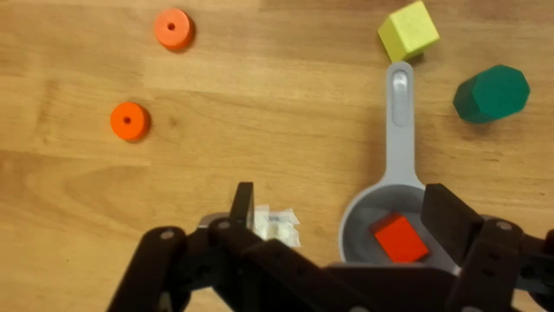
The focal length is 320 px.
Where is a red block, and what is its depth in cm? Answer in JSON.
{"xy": [400, 238], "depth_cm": 24.4}
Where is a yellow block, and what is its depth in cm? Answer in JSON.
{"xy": [409, 32], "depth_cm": 25.2}
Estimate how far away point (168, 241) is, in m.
0.103
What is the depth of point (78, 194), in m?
0.324
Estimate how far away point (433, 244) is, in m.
0.253
